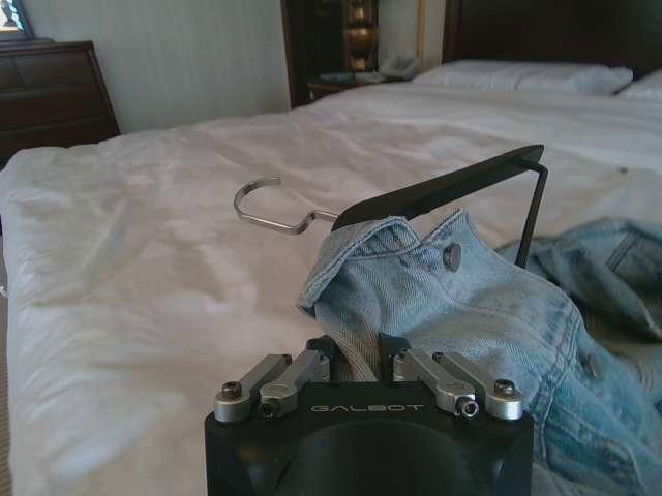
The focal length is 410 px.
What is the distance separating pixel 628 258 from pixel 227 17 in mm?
3471

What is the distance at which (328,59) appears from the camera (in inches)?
141.68

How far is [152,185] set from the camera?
90.0cm

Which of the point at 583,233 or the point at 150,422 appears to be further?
the point at 583,233

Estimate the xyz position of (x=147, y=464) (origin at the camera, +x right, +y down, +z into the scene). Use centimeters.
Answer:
(-14.1, 16.1, 30.7)

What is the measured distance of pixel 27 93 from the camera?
7.373ft

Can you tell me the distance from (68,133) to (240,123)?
1.674m

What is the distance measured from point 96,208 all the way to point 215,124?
68.2 cm

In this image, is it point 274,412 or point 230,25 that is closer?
point 274,412

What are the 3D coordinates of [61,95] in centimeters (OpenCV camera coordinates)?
(-157.2, -91.6, 234.2)

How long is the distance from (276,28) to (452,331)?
3788 millimetres

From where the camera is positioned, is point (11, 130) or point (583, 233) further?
point (11, 130)

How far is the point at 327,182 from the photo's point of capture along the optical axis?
0.837 m

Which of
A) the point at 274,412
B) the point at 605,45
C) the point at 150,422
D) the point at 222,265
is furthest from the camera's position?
the point at 605,45

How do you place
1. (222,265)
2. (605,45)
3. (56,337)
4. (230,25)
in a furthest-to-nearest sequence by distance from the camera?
(230,25), (605,45), (222,265), (56,337)

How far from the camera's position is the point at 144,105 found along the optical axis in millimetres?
3047

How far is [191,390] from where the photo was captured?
1.249ft

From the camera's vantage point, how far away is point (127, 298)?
19.56 inches

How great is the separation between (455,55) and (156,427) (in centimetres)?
239.1

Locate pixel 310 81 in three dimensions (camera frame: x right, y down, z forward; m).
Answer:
(-0.136, -1.071, 2.525)

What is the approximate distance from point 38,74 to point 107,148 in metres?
1.613

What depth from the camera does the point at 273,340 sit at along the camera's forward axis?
17.61 inches

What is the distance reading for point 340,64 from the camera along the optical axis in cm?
363.4
